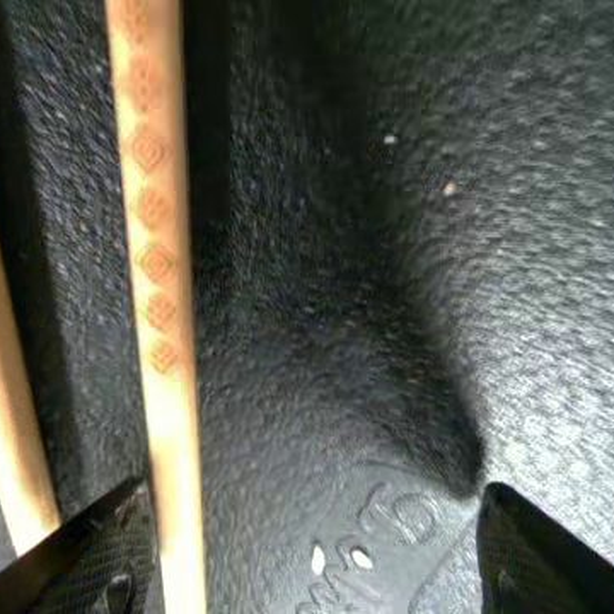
Determine the lateral and vertical displacement of the end effector required to align it with the chopsticks at (157, 256) in the gripper's frame.
Answer:
0.8 inches left, 1.8 inches up
Distance and direction, both horizontal and vertical, from the gripper's aim to the round black tray at (536, 256)?
Answer:
1.3 inches right, 1.8 inches up
